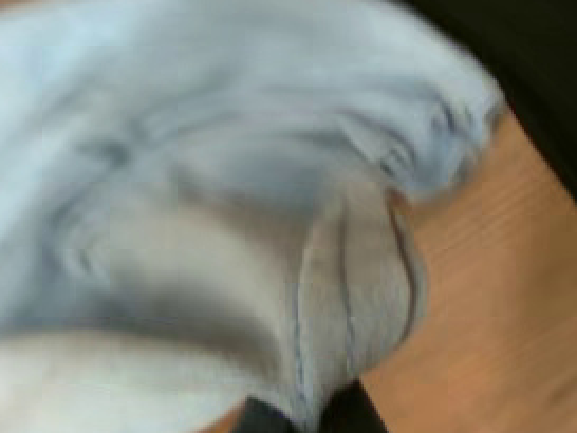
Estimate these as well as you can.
nearer the camera? pixel (415, 231) or pixel (3, 284)
pixel (415, 231)
Quick one: depth of pixel (280, 3) in centimeters? Number only.
29.3
Is it pixel (347, 53) or pixel (182, 271) that's closer to the camera?
pixel (347, 53)
